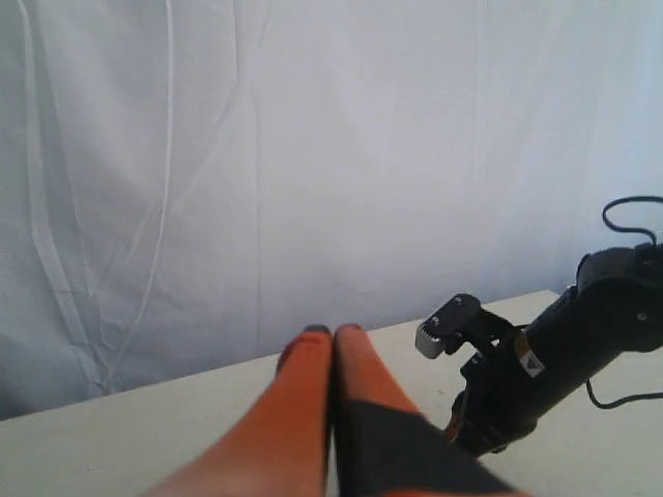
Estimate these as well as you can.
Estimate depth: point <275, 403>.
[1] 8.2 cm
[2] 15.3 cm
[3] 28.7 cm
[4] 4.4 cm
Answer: 1
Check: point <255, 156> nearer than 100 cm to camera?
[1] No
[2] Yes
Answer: 2
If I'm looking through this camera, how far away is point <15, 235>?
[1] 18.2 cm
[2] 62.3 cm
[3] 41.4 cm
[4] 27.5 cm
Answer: 2
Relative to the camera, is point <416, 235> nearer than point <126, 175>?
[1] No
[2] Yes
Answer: 1
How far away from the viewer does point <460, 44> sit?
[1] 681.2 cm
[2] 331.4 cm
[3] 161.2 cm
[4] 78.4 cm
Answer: 4
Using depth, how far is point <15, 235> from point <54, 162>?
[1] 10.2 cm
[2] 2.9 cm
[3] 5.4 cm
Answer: 1
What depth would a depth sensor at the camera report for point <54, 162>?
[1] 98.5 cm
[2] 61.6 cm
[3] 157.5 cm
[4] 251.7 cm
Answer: 2
